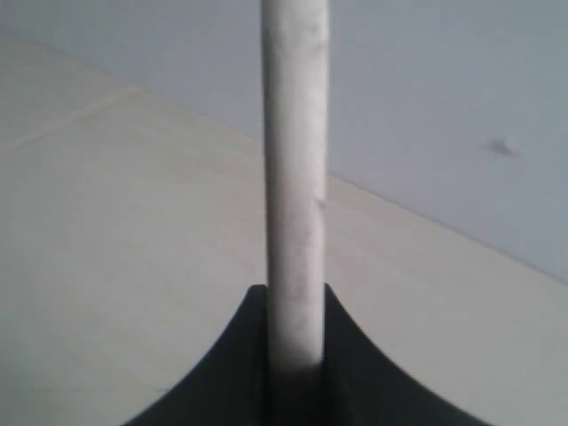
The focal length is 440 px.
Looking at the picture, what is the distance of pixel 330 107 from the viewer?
1.786 ft

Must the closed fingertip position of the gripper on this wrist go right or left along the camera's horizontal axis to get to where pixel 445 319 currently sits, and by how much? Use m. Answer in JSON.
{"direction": "right", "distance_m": 0.162}

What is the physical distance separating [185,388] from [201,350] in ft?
1.08

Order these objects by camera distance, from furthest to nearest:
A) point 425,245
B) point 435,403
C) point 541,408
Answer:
point 425,245, point 541,408, point 435,403

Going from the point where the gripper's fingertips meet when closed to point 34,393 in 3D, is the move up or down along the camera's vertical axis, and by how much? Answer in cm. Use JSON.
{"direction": "down", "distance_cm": 11.6}

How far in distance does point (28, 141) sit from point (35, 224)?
16.1cm

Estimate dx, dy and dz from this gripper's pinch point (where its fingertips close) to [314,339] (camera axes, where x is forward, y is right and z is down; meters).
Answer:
(-0.038, 0.004, -0.007)

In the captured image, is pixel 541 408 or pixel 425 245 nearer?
pixel 541 408

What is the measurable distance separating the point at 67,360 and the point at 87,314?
0.04 metres

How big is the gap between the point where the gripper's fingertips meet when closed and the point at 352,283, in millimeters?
353

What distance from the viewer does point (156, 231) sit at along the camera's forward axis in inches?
18.85

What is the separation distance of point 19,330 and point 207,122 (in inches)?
15.14

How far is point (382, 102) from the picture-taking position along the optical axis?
50.6 centimetres

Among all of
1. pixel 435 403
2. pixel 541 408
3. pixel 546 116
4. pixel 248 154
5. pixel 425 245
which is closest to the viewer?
pixel 435 403

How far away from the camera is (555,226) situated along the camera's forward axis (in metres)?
0.48

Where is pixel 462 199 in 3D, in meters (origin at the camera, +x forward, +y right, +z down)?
(0.517, 0.212, 0.003)

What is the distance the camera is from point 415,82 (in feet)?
1.56

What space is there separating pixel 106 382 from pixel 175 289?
0.330 feet

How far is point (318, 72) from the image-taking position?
0.07 metres

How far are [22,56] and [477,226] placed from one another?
754mm

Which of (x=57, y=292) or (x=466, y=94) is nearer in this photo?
(x=57, y=292)

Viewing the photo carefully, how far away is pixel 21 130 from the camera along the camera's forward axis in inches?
22.95

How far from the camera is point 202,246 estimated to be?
0.47m

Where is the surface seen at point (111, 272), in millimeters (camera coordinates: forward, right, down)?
(429, -167, 75)

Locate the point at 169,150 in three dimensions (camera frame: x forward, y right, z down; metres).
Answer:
(0.596, -0.153, -0.063)

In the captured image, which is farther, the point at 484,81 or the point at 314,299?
the point at 484,81

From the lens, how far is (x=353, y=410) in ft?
0.21
